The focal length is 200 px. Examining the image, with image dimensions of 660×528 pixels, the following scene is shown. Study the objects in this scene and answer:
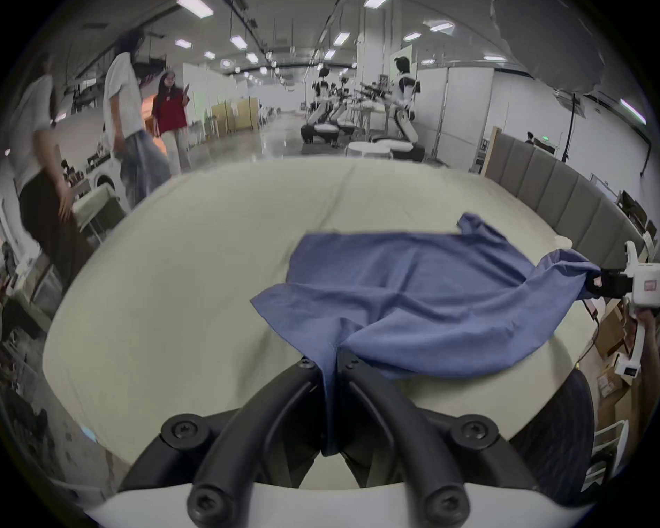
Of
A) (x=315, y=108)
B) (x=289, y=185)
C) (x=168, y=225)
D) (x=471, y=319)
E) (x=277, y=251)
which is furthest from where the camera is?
(x=315, y=108)

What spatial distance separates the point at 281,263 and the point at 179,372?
23.6 cm

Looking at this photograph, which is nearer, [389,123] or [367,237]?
[367,237]

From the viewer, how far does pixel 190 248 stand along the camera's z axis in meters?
0.360

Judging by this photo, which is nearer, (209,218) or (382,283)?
(382,283)

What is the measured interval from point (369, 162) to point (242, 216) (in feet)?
2.209

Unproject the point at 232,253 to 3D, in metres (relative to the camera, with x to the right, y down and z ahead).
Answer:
(-0.186, -0.020, 0.350)

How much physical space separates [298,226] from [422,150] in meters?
2.577

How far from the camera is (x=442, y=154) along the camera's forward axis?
2.630 meters

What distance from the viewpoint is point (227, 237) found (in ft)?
1.273

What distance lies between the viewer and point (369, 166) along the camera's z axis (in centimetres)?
79.7

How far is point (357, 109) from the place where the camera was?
3154 millimetres

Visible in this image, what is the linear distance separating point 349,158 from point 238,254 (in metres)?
0.800

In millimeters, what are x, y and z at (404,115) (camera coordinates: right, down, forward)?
(933, -1865, 1915)

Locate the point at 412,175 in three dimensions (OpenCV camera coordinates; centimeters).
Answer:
(35.6, -37.9, 75.3)

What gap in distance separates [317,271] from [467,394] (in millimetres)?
281

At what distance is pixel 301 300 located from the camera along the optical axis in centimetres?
25.2

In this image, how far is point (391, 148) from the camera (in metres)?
2.104

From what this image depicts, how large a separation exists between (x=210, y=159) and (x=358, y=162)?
349.4cm

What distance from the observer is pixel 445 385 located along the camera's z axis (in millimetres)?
187

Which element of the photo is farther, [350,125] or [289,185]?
[350,125]

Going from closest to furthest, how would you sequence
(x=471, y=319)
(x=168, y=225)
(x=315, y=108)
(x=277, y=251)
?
(x=471, y=319), (x=277, y=251), (x=168, y=225), (x=315, y=108)

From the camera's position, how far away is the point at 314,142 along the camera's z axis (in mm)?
3204
